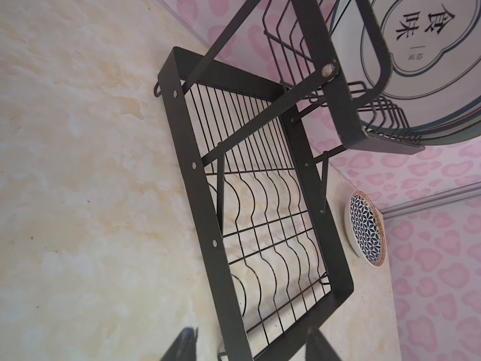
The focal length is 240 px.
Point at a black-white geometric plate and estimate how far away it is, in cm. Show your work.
Location: (365, 228)
Edges: (358, 190), (368, 262)
Apparent size = √((368 - 358)² + (262 - 190)²) = 73 px
Real size ≈ 19.2 cm
Depth = focal length × real size / apparent size = 240 × 19.2 / 73 = 63.1 cm
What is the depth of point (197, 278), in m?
0.32
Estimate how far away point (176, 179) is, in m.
0.34
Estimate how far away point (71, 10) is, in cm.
31.0
